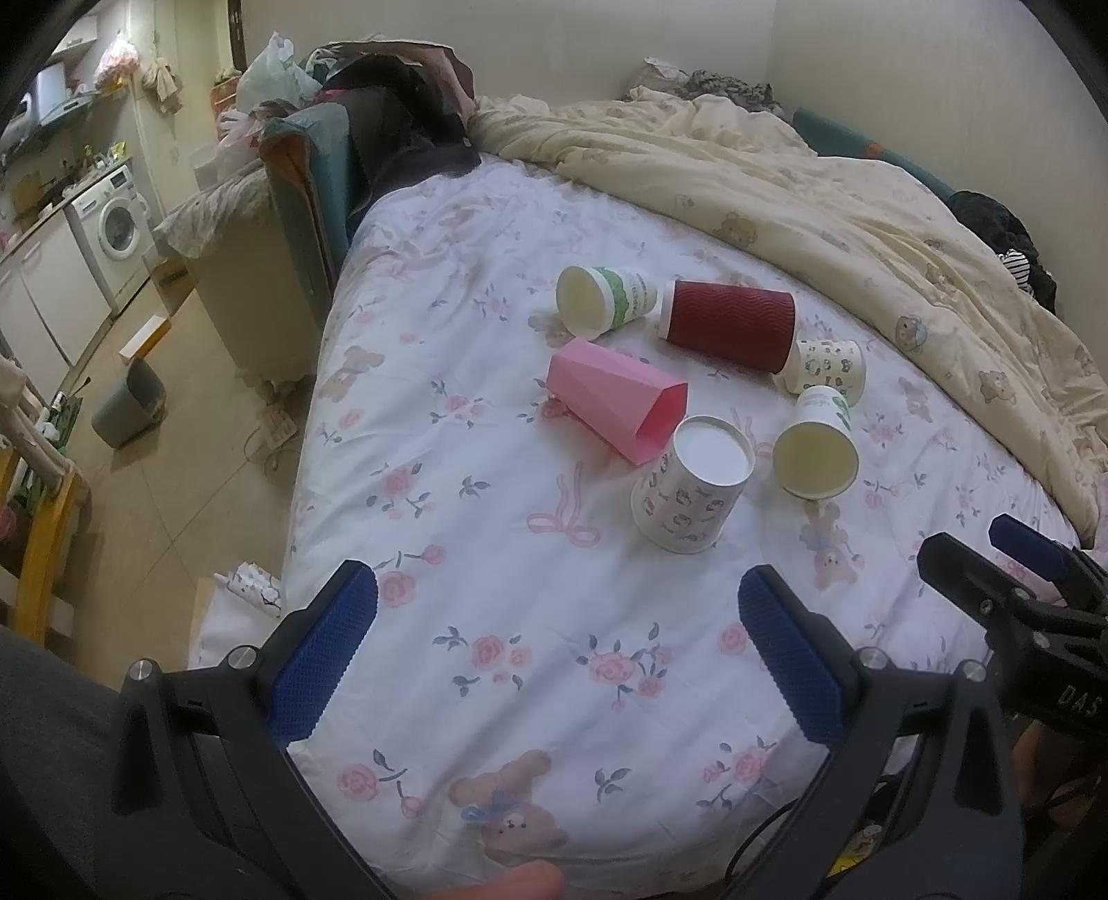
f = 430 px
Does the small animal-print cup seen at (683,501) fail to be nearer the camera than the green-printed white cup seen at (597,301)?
no
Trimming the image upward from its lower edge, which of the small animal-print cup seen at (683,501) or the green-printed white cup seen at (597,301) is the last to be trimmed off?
the green-printed white cup
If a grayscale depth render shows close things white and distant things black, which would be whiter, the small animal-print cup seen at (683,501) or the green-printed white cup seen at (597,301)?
the small animal-print cup
